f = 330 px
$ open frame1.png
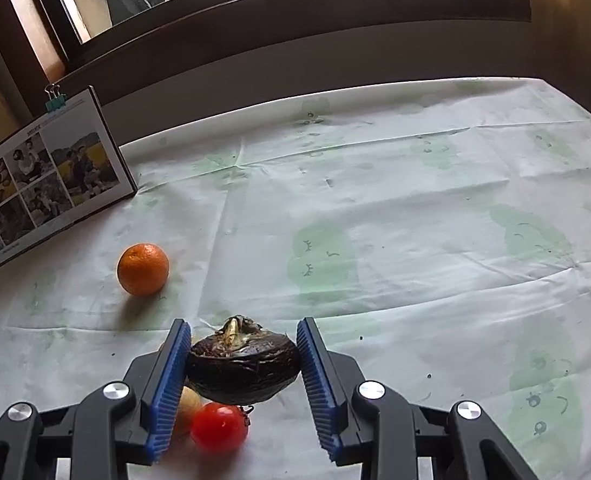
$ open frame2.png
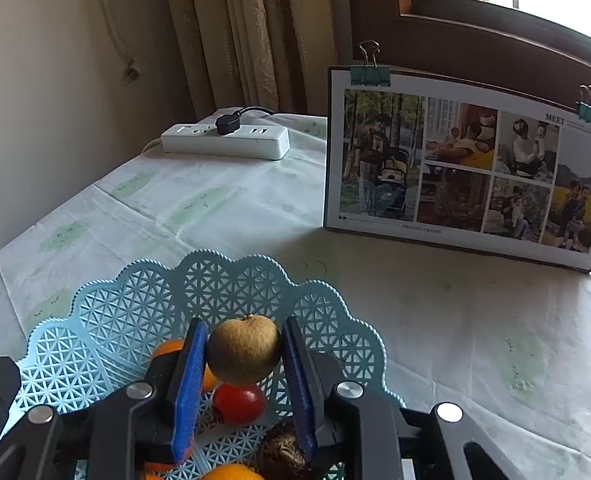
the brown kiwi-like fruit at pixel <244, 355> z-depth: 10.7 cm.
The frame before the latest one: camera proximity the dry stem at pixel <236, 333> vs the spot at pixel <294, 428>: The dry stem at pixel <236, 333>.
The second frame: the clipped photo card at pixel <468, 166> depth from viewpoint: 24.9 cm.
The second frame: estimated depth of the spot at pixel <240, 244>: 29.6 cm.
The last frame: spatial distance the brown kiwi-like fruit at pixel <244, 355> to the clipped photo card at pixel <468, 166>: 23.9 cm.
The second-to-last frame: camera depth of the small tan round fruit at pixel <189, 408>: 14.2 cm.
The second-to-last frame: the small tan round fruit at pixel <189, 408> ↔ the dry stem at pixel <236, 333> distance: 6.8 cm.
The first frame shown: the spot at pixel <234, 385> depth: 9.8 cm.
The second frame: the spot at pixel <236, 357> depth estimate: 10.7 cm.
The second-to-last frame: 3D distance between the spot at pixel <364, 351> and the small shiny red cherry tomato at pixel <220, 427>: 8.1 cm.
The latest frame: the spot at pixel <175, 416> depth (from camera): 6.5 cm.
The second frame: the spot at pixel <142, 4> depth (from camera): 57.0 cm.
